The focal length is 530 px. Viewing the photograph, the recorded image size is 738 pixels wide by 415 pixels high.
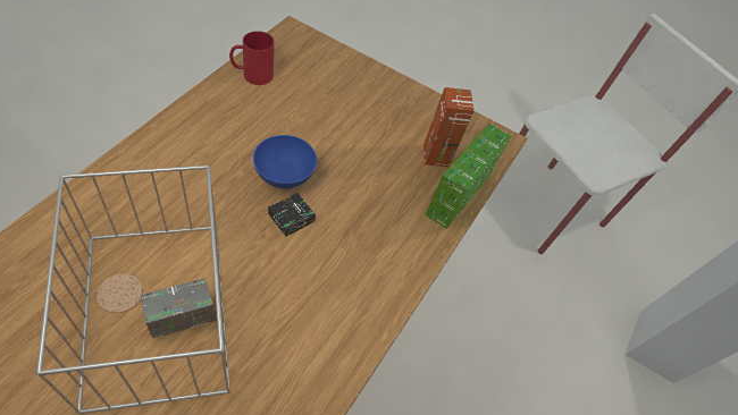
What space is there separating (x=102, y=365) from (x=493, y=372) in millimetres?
1624

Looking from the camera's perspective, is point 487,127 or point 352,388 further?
point 487,127

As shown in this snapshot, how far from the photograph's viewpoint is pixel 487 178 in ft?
4.594

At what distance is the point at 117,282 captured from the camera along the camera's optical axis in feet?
3.455

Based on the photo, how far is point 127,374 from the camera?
95.2cm

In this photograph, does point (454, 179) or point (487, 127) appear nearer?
point (454, 179)

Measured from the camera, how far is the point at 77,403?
0.900m

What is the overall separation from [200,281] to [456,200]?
58.0 cm

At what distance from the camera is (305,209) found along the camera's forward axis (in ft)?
3.994

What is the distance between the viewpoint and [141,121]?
2516 mm

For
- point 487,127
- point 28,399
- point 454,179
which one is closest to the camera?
point 28,399

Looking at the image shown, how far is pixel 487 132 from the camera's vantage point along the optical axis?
4.218ft

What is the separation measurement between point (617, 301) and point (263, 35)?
6.036ft

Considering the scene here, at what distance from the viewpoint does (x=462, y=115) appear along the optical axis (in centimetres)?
126.2

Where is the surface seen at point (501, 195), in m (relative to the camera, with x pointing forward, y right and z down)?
(2.612, 0.627, -0.055)

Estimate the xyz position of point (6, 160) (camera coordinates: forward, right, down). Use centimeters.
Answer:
(225.3, -161.8, -21.4)

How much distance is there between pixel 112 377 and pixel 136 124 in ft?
6.017
